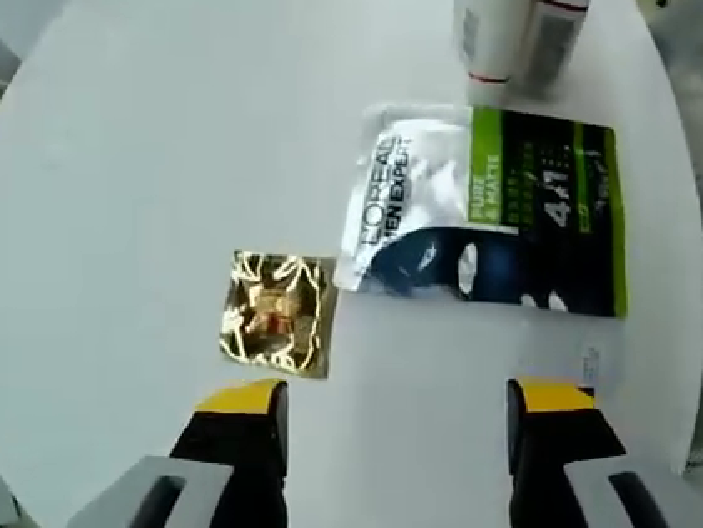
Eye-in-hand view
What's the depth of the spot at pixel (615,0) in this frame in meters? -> 0.188 meters
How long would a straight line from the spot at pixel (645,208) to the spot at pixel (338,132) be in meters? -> 0.196 meters
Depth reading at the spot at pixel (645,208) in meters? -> 0.156 meters
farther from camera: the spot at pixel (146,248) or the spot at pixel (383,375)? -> the spot at pixel (146,248)
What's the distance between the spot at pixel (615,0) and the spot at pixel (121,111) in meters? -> 0.483 meters
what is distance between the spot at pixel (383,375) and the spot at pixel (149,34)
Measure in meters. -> 0.416 meters
